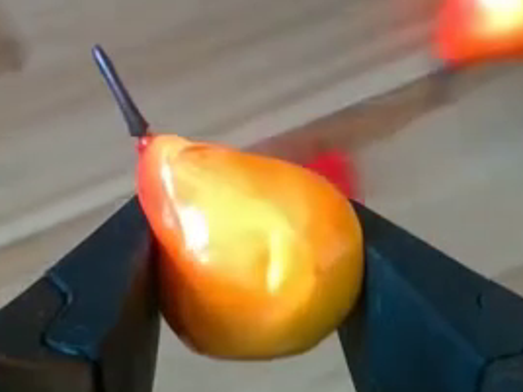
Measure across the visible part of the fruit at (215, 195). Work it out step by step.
Physical size: about 2.3 cm
Edge pixels: (145, 214), (309, 171)
Size in pixels = sqrt((309 - 145)^2 + (214 - 171)^2) = 170 px
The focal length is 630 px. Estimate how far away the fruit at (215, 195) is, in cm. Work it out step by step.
Distance = focal length * physical size / size in pixels = 630 * 2.3 / 170 = 8.5 cm
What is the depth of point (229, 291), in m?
0.078
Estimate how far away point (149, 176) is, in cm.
8.6
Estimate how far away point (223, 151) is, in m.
0.086
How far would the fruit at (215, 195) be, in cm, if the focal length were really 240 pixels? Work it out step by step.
Distance = focal length * physical size / size in pixels = 240 * 2.3 / 170 = 3.2 cm
